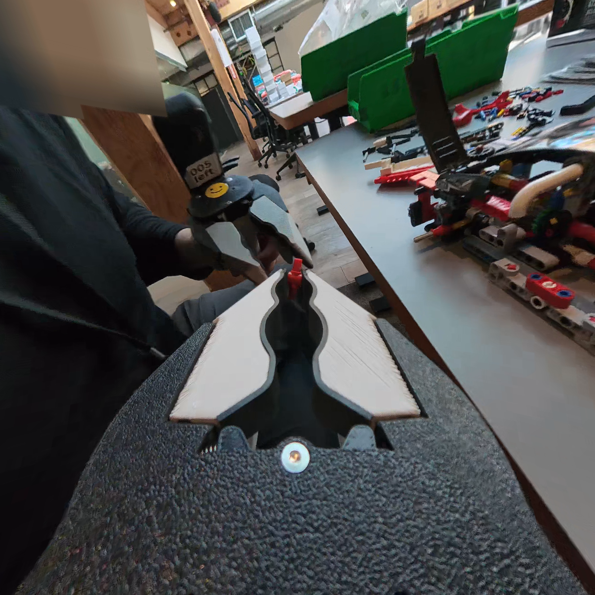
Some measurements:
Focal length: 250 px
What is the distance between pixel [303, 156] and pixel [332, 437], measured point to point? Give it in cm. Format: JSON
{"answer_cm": 61.9}
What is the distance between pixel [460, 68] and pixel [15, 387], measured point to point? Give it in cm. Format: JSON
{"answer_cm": 78.0}
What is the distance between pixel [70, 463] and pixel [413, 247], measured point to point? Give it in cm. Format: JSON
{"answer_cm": 31.7}
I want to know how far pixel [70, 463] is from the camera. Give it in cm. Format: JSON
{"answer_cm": 17.6}
